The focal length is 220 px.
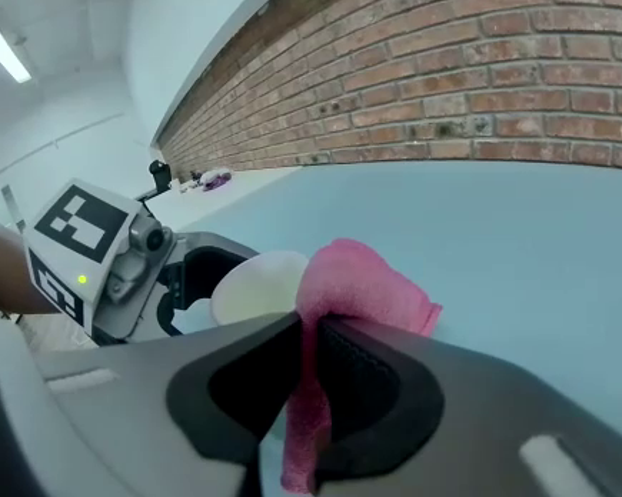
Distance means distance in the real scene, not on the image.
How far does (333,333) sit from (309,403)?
0.171 ft

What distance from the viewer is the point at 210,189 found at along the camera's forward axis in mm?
1034

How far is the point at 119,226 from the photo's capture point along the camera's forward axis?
0.416ft

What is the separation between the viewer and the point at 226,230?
1.700ft

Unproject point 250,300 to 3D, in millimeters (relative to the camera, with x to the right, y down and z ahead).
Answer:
(-44, 39, 159)

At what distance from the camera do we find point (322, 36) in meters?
0.47

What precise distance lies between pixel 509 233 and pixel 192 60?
56.03 inches

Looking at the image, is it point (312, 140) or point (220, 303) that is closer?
point (220, 303)

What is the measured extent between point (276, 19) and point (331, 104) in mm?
412

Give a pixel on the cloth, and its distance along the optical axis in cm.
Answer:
[361, 282], 10.9 cm

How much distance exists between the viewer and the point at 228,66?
83.0cm

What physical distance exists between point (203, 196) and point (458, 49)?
1.10 metres

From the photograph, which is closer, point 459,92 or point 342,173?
point 459,92

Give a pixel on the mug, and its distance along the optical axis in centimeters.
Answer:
(250, 287), 16.3 centimeters

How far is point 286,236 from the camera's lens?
405 millimetres

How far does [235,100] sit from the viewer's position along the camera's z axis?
960 mm

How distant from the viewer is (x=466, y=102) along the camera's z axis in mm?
367

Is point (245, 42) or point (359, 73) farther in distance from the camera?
point (245, 42)

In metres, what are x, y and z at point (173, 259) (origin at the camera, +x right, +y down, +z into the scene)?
(-0.118, 0.013, 0.171)
